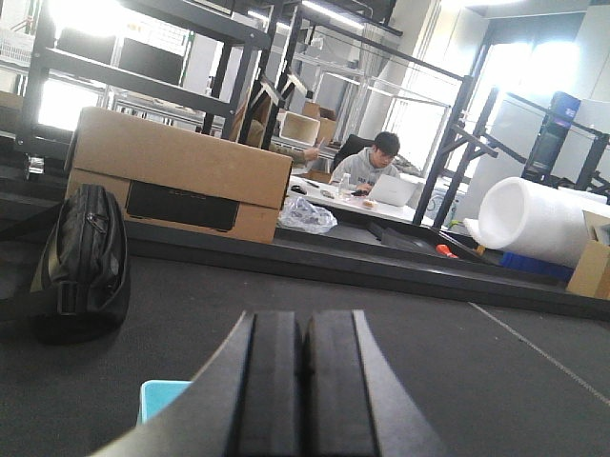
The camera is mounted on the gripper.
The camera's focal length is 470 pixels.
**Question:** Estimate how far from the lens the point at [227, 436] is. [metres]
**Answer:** 0.072 m

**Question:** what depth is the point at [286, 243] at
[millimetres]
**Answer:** 1425 mm

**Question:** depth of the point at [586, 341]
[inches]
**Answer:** 52.5 in

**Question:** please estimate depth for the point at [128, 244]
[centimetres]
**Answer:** 107.5 cm

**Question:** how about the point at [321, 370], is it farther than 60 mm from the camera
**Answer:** yes

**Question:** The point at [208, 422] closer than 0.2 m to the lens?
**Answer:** yes

